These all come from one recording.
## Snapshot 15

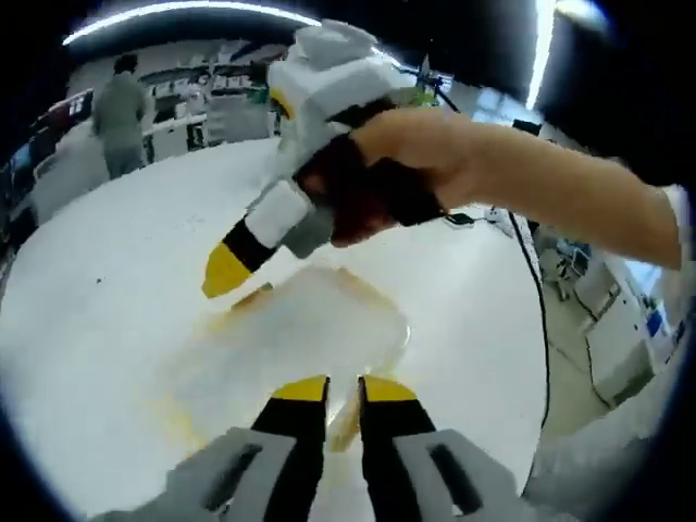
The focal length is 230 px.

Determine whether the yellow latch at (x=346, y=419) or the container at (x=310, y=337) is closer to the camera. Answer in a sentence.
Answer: Between the yellow latch at (x=346, y=419) and the container at (x=310, y=337), the one that comes first in depth is the yellow latch.
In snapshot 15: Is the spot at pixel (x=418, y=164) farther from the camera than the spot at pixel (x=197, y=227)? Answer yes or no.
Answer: No.
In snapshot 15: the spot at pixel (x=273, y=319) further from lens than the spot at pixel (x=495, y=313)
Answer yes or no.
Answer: No.
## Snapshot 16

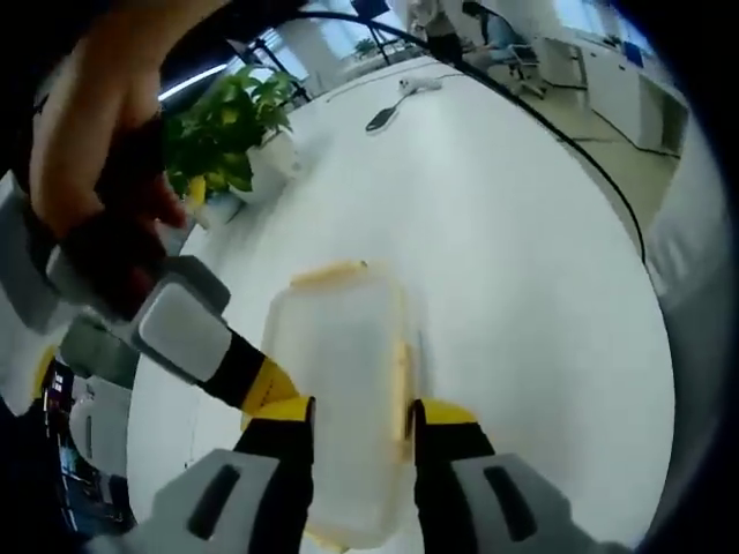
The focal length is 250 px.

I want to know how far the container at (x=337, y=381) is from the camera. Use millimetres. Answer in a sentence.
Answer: The distance between the camera and the container at (x=337, y=381) comes out to 207 millimeters.
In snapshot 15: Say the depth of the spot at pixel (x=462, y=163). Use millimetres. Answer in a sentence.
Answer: The distance between the camera and the spot at pixel (x=462, y=163) comes out to 101 millimeters.
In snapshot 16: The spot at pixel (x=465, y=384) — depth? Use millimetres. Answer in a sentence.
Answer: The distance from the camera to the spot at pixel (x=465, y=384) is 157 millimeters.
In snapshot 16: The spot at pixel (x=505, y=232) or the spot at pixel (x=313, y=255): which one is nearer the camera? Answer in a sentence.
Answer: Depth-wise, of the spot at pixel (x=505, y=232) and the spot at pixel (x=313, y=255), the nearer is the spot at pixel (x=505, y=232).
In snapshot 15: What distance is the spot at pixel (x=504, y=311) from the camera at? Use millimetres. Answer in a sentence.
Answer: In camera coordinates, the spot at pixel (x=504, y=311) has a depth of 310 millimeters.
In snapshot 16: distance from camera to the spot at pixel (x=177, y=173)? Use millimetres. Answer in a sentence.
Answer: Seen from the camera, the spot at pixel (x=177, y=173) lies at a depth of 335 millimeters.
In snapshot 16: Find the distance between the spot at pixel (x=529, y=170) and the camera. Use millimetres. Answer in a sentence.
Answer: The spot at pixel (x=529, y=170) lies at roughly 222 millimeters from the camera.
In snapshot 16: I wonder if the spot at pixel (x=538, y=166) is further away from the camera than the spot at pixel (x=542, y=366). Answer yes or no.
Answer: Yes.
